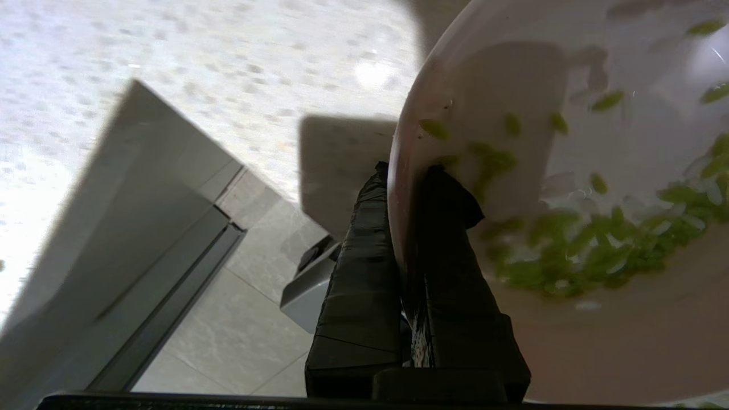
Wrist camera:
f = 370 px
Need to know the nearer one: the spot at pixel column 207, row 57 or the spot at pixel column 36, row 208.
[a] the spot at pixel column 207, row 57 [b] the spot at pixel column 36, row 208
a
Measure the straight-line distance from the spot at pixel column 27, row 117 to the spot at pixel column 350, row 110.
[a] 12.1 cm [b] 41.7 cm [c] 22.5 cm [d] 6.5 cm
a
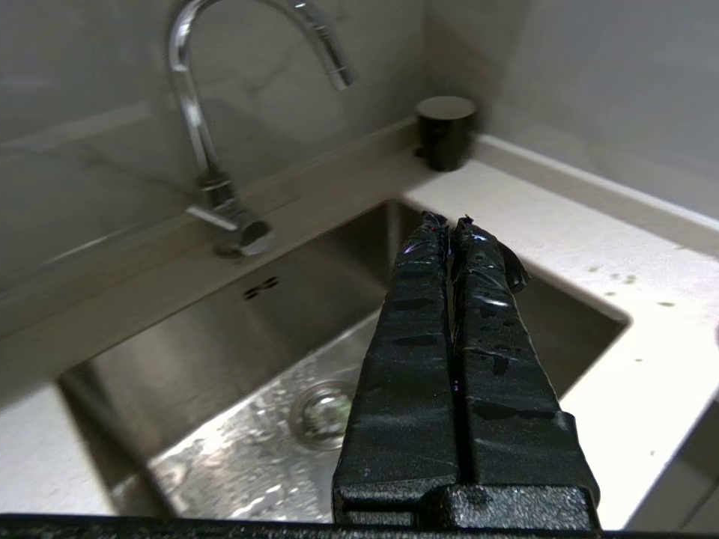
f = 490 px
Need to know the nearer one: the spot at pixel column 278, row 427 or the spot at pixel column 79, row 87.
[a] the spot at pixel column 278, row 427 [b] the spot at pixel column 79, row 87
b
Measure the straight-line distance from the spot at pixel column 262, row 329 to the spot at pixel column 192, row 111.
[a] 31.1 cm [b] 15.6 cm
a
